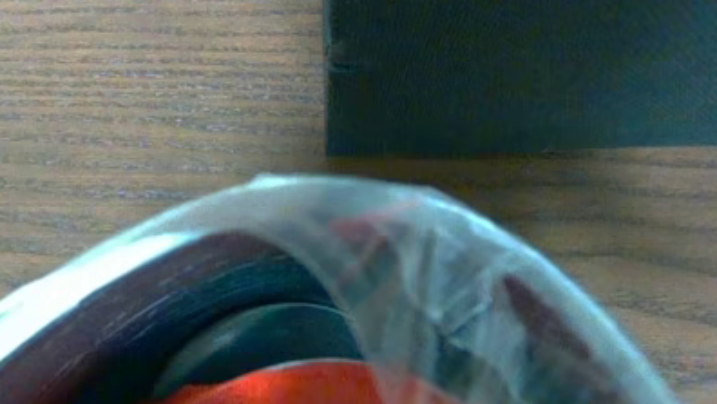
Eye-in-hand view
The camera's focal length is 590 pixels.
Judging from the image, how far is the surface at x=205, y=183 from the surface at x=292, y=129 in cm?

2.4 cm.

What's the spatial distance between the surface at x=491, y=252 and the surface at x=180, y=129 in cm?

7.8 cm.

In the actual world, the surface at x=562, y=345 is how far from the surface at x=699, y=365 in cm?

3.0 cm.

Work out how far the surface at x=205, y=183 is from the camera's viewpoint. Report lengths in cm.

13.7 cm.

